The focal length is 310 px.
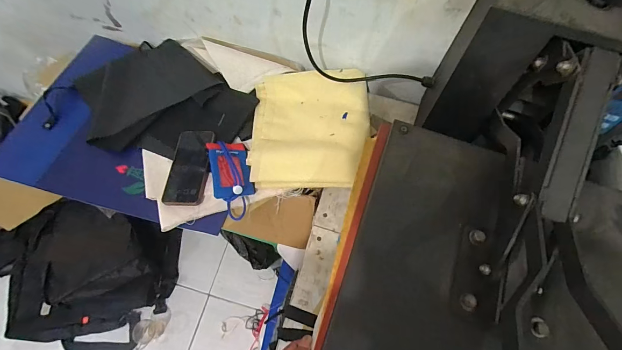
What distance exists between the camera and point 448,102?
1.727ft

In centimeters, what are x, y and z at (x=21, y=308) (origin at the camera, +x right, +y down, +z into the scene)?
(-99.3, 45.7, 104.9)

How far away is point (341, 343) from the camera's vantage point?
14.72 inches

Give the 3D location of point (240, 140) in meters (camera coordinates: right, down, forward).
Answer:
(-0.153, -0.076, 0.666)

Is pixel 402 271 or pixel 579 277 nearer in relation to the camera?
pixel 579 277

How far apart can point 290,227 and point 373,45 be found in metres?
0.42

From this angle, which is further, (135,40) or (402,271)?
(135,40)

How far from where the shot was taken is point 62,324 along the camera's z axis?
1086 mm

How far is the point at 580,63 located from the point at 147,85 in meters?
0.78

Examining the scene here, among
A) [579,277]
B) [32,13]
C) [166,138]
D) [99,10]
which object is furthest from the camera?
[32,13]

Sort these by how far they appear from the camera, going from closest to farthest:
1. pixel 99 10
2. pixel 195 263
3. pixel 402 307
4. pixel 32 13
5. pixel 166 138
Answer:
pixel 402 307
pixel 166 138
pixel 99 10
pixel 32 13
pixel 195 263

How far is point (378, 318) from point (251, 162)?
353mm

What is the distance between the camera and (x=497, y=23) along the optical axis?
16.14 inches

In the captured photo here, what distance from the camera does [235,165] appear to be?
594 millimetres

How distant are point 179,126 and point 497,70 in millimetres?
615

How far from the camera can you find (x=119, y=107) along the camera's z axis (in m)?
0.68

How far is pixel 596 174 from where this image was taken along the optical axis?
0.62m

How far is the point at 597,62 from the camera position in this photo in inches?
14.52

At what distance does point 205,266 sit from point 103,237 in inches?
13.80

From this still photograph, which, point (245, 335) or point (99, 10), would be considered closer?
point (99, 10)

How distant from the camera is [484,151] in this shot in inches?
18.90

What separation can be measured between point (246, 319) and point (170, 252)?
0.37m

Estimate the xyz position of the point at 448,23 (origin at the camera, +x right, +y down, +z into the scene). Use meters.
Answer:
(0.245, -0.270, 0.550)
